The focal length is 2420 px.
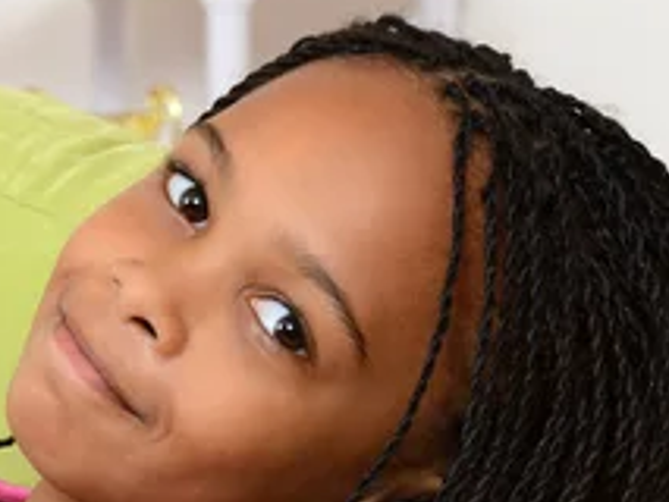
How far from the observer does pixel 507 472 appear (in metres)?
0.95

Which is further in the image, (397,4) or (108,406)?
(397,4)

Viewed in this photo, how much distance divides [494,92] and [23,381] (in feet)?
0.74

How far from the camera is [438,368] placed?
0.96 metres

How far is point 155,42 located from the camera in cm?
221

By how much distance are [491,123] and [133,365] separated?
174mm

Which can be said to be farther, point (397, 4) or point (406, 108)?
point (397, 4)

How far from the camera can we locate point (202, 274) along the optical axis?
95 centimetres

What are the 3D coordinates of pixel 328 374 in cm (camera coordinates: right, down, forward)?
(0, 5, 94)

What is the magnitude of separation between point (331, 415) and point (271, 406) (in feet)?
0.09

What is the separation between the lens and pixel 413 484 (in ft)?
3.22

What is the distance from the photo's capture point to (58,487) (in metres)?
1.00

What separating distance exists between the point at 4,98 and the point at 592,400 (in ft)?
1.80

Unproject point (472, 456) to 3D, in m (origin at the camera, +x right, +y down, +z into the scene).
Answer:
(0.05, 0.08, 0.95)

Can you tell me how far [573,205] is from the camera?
3.18 feet

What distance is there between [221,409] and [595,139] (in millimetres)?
202

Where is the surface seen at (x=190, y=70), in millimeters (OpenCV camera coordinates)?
(-131, -164, 2193)

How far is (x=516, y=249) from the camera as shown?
96 centimetres

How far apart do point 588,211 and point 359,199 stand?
94 mm

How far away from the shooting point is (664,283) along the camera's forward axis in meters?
0.98
